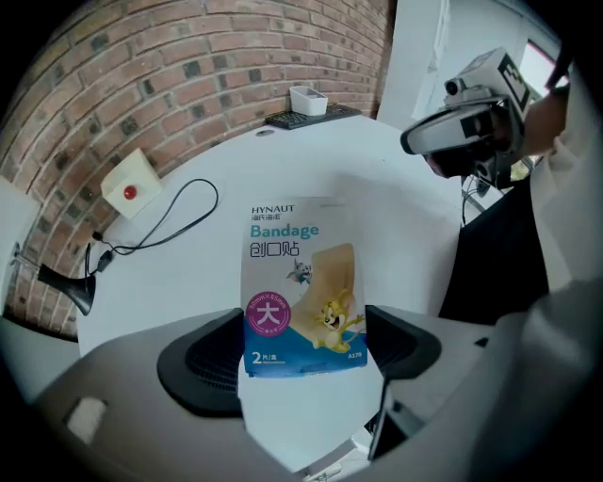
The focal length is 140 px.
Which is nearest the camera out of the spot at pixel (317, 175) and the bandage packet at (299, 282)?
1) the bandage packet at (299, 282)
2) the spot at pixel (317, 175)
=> 1) the bandage packet at (299, 282)
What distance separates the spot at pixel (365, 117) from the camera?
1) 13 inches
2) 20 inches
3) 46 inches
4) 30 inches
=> 2) 20 inches
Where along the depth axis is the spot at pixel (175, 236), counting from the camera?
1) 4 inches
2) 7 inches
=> 2) 7 inches
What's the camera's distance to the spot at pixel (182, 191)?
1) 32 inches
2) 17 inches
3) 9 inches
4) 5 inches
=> 3) 9 inches
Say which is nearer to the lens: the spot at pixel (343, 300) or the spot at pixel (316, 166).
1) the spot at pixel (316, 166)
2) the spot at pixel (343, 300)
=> 2) the spot at pixel (343, 300)
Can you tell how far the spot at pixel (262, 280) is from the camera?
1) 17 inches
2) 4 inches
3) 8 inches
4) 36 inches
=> 2) 4 inches
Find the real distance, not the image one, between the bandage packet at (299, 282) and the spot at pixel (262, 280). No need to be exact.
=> 1 inch
